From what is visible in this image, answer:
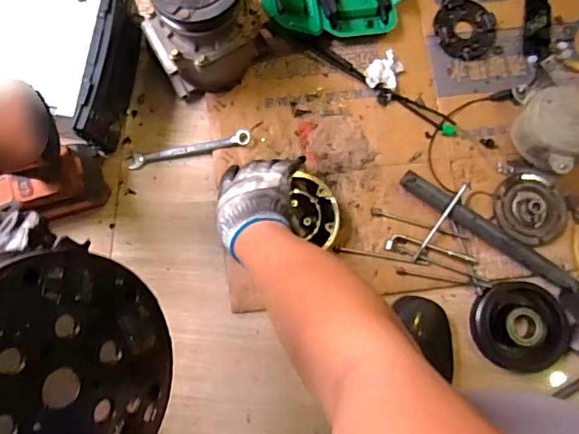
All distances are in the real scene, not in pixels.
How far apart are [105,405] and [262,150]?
0.51 meters

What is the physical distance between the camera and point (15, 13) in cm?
57.9

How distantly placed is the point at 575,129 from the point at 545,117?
0.04 m

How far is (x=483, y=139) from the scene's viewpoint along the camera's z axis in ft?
2.47

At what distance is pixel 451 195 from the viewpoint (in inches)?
28.07

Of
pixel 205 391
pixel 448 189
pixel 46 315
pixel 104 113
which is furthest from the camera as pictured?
pixel 448 189

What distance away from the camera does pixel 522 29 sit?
2.551ft

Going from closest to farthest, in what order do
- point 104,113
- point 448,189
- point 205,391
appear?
1. point 104,113
2. point 205,391
3. point 448,189

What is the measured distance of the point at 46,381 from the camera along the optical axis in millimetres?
205

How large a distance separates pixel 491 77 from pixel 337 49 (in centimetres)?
22.7

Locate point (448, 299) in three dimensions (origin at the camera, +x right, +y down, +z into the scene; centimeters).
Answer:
(21.2, 11.1, 73.9)

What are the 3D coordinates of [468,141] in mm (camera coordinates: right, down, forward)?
(248, -108, 753)

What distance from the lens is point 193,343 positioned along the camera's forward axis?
0.68 metres

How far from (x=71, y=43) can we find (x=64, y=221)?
23.3 cm

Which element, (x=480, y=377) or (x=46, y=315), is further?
(x=480, y=377)

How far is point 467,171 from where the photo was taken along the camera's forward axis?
74.9cm

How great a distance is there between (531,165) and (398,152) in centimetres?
18.3

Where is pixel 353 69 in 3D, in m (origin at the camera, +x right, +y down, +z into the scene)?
(0.088, -0.214, 0.739)

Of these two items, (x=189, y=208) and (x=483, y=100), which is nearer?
(x=189, y=208)

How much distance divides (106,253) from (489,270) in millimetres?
521

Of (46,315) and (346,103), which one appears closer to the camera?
(46,315)

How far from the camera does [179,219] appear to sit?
68.6 cm

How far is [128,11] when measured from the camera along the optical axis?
2.050ft
